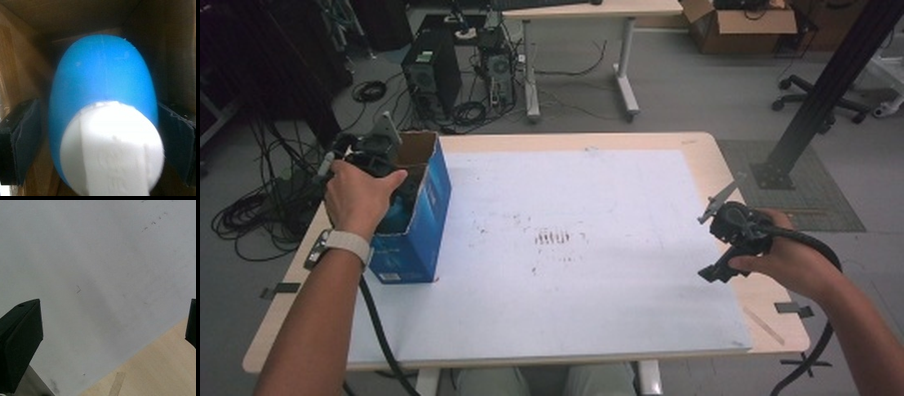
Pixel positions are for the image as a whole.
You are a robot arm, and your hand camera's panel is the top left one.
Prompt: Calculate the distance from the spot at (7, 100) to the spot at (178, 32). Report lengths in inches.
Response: About 3.6 in, straight-line.

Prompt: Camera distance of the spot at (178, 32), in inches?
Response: Maybe 3.8 in.

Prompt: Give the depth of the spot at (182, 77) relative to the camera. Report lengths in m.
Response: 0.100 m, roughly.

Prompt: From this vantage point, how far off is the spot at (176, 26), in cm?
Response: It's roughly 9.7 cm from the lens.

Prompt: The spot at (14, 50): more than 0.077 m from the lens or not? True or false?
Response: True

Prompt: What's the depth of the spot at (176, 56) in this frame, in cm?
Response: It's 10.2 cm away.

